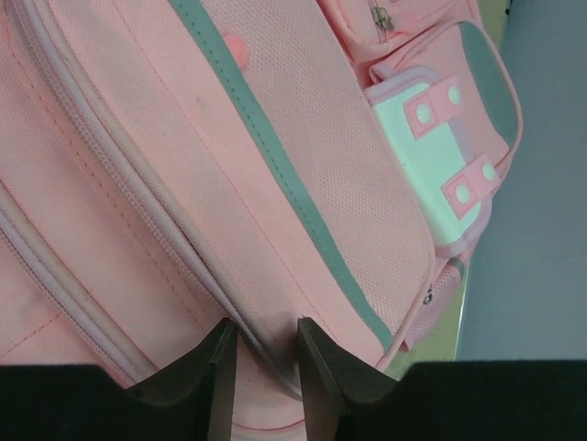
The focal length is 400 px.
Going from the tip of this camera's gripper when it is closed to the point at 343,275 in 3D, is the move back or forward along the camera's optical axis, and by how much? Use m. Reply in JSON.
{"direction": "forward", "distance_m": 0.040}

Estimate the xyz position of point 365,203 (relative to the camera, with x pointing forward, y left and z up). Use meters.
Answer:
(0.205, -0.036, 0.009)

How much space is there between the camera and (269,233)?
0.149 m

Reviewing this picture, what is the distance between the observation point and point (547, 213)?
48.0cm

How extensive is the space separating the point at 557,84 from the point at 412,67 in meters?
0.374

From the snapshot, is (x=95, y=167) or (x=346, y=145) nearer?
(x=95, y=167)

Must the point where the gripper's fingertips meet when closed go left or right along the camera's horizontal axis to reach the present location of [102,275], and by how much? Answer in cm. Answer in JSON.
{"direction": "left", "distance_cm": 5.5}

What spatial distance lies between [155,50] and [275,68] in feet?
0.207

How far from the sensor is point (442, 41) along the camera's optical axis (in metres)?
0.264

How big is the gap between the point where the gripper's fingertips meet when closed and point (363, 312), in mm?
61

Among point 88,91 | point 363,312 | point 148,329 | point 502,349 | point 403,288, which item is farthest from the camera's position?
point 502,349

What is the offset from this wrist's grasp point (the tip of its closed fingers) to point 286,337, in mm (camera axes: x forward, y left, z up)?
(1, -7, -5)

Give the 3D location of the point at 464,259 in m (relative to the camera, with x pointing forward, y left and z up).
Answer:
(0.284, -0.119, -0.027)

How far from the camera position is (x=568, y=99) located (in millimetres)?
492

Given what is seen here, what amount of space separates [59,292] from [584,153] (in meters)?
0.538

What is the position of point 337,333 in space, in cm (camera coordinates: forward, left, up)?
(16.9, -1.9, -4.8)

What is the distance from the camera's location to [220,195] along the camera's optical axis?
13.3cm

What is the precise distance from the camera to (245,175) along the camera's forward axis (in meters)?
0.145

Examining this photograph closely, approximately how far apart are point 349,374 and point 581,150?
509 millimetres

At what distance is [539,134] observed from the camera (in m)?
0.508

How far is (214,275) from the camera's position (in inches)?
4.98

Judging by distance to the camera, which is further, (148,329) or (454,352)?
(454,352)

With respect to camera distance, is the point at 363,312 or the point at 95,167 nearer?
the point at 95,167

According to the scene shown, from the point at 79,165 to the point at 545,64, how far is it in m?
0.587

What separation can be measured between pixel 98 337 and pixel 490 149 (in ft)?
0.901

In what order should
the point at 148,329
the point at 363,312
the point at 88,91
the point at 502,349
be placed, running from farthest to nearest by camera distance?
the point at 502,349 > the point at 363,312 > the point at 148,329 > the point at 88,91

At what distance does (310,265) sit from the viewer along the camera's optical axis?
0.544ft
